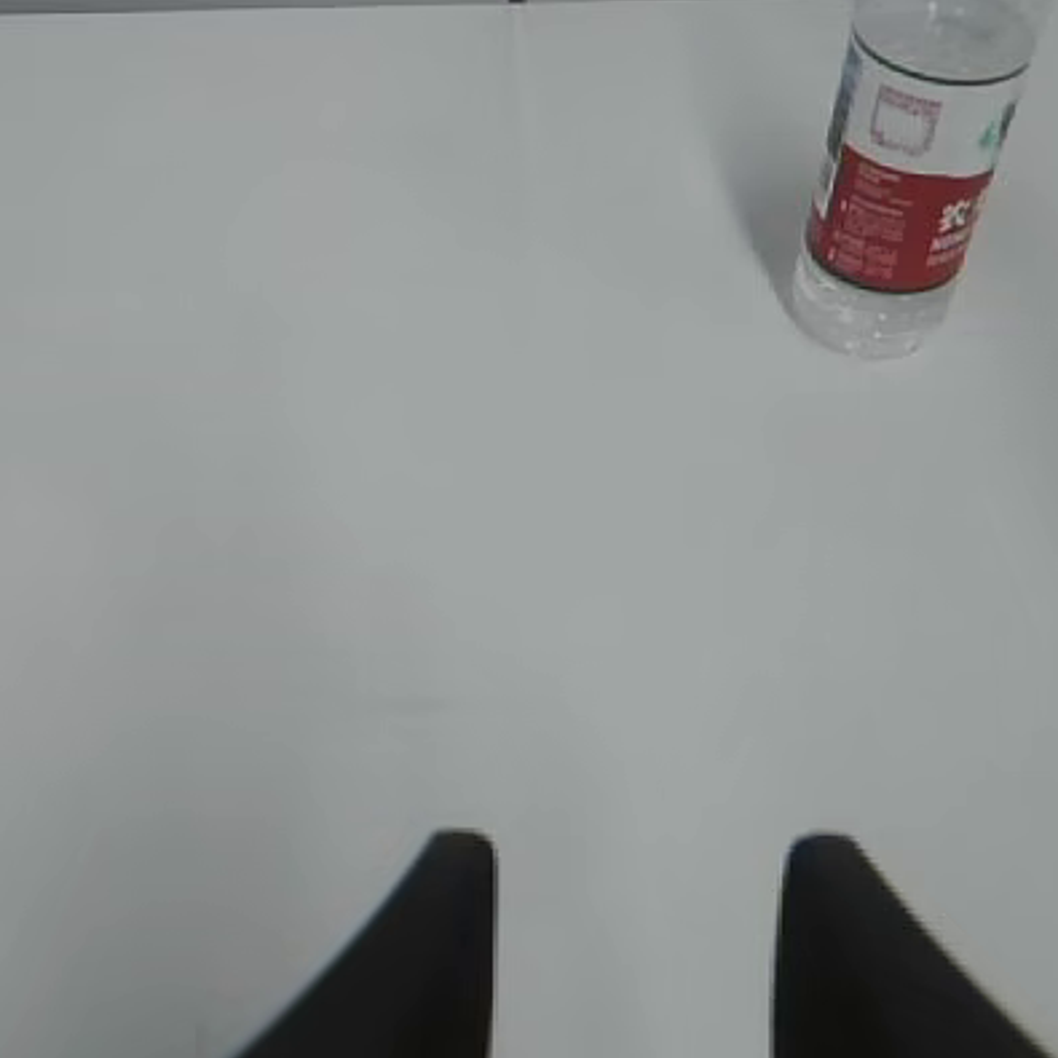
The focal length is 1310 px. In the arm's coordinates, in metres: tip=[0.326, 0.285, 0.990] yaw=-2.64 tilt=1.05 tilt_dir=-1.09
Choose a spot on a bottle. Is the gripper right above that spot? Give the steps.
Bottle: pixel (906, 175)
Going straight down, the gripper lands: below the image
Gap right in the image ~ 0.095 m
Gap up in the image ~ 0.324 m
Image right, in the arm's axes = (cos(yaw), sin(yaw)) = (cos(-2.64), sin(-2.64)) = (-0.877, -0.481)
Image up, in the arm's axes = (-sin(yaw), cos(yaw)) = (0.481, -0.877)
Move = gap right * image right + gap up * image up = 0.095 * (-0.877, -0.481) + 0.324 * (0.481, -0.877) = (0.073, -0.330) m
New position = tip + move = (0.326, 0.285) + (0.073, -0.330) = (0.399, -0.045) m
Length of the move = sqrt(0.073**2 + (-0.330)**2) = 0.338 m
Lined up (within 0.02 m)? 0.338 >= 0.02, so no
